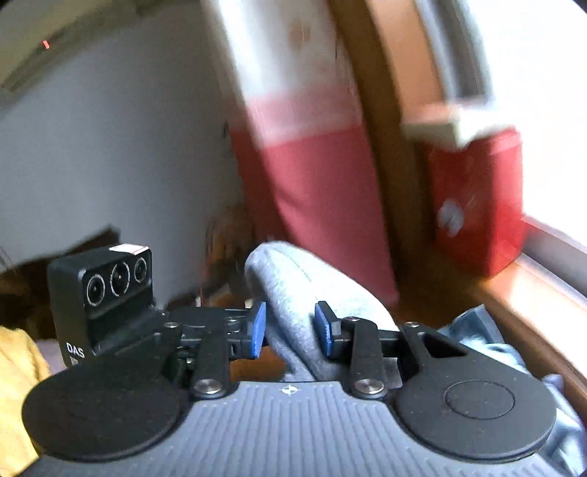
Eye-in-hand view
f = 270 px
| the spot at 461,126 observed depth | 226 mm |
| the spot at 168,338 to the spot at 428,363 straight line | 80 mm |
| viewer distance to the spot at 156,396 | 51 mm |
| depth of the spot at 480,318 | 273 mm |
| viewer distance to the spot at 168,338 | 79 mm |
| the spot at 428,363 distance from lens | 65 mm |
| measured distance the spot at 480,318 to the spot at 461,126 | 224 mm |
